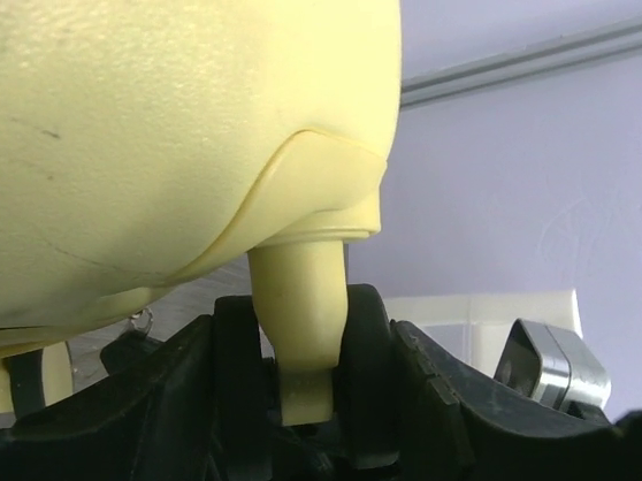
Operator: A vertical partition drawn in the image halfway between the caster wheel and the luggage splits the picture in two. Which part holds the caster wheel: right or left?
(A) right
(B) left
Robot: A
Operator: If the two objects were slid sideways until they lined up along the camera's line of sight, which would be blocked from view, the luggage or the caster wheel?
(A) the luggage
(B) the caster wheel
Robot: B
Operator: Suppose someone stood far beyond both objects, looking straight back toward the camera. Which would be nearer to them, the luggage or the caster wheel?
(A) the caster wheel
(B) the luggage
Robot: A
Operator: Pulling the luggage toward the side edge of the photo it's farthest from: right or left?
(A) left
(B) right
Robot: B
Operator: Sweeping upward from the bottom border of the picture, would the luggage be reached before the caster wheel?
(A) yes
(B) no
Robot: B
